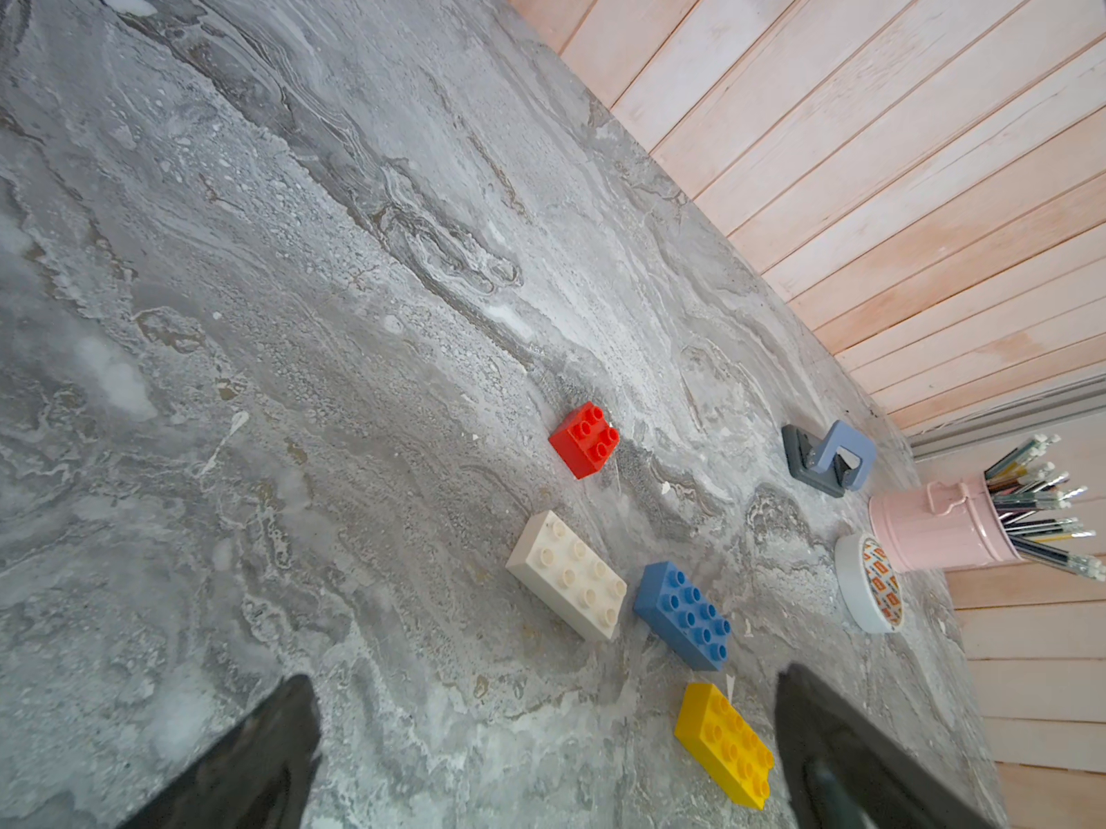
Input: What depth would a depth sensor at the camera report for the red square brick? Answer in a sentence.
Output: The distance between the lens and the red square brick is 28.2 cm.
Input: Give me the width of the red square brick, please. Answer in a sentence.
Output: The width across the red square brick works out to 3.7 cm.
